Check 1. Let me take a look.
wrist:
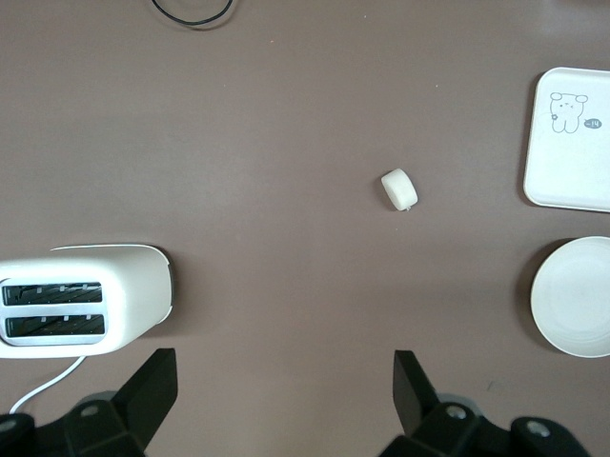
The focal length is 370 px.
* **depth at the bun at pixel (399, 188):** 56.5 centimetres.
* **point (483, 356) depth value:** 62.1 centimetres.
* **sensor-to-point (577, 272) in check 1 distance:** 60.5 centimetres.
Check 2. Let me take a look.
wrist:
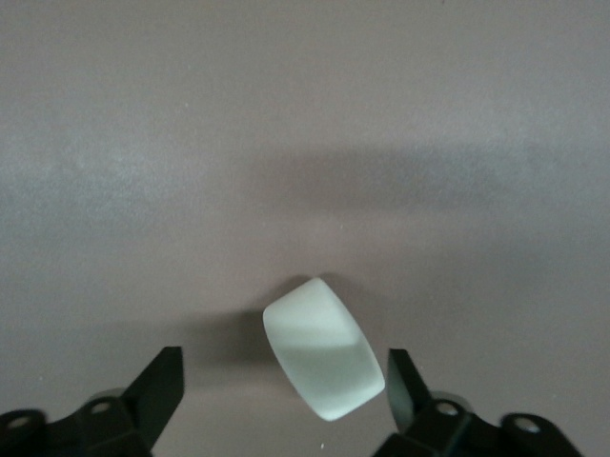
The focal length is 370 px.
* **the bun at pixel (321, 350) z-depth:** 15.1 centimetres.
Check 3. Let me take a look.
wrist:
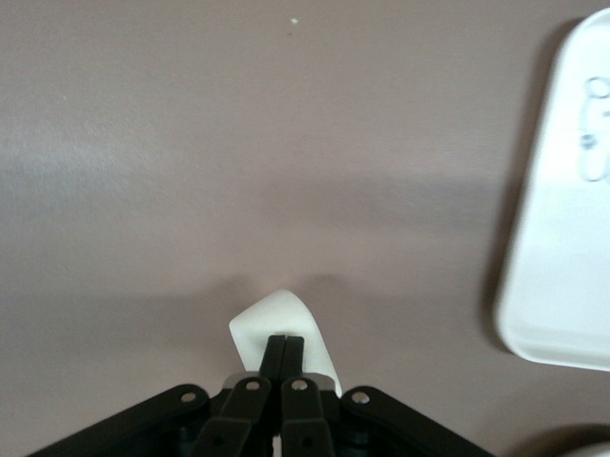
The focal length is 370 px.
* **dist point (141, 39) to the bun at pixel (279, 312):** 16.3 centimetres.
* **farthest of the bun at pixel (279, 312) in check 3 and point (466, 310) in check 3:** Point (466, 310) in check 3.
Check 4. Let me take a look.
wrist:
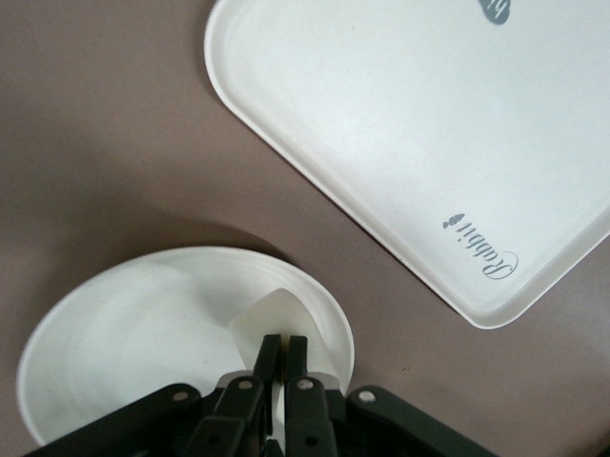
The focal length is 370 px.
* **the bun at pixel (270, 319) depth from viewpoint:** 17.2 centimetres.
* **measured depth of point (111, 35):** 16.5 centimetres.
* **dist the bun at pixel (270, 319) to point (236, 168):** 8.4 centimetres.
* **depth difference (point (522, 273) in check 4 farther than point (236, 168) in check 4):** 8.2 centimetres.
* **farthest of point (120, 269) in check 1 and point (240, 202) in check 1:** Point (240, 202) in check 1.
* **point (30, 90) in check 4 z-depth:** 16.5 centimetres.
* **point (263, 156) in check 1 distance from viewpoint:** 60.6 centimetres.
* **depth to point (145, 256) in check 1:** 56.9 centimetres.
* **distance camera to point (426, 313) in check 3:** 23.5 centimetres.
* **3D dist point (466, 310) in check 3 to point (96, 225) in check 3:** 23.1 centimetres.
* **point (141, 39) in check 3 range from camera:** 19.8 centimetres.
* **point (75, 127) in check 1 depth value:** 60.7 centimetres.
